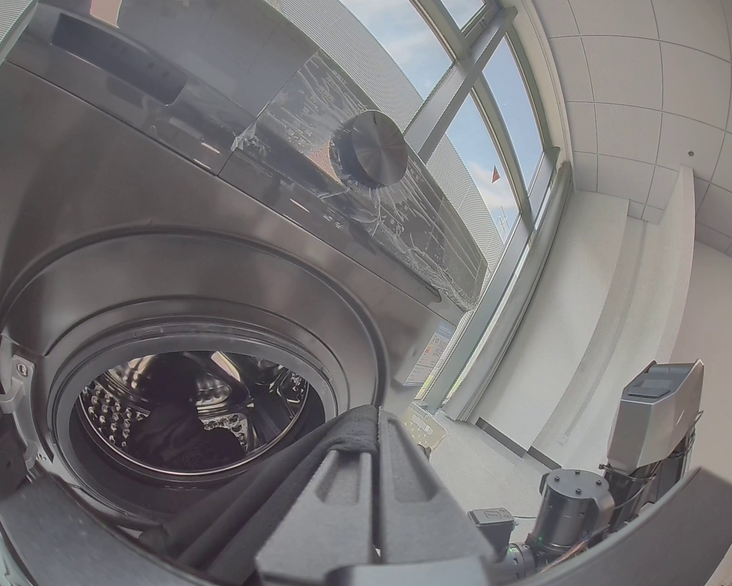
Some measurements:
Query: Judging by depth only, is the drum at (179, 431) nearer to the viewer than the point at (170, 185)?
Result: No
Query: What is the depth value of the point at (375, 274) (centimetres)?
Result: I'd say 22.2 centimetres.
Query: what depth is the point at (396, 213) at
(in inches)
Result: Estimated at 7.9 inches.
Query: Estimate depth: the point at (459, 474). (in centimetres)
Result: The point at (459, 474) sits about 111.7 centimetres away.
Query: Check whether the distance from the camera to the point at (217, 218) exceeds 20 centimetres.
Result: No
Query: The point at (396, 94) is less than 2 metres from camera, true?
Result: Yes
